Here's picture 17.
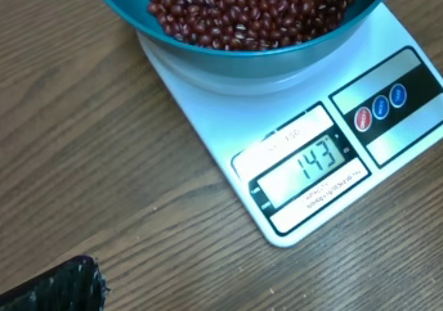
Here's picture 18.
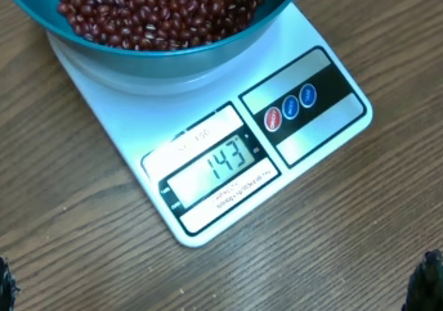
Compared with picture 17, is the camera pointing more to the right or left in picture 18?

right

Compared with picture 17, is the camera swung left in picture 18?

no

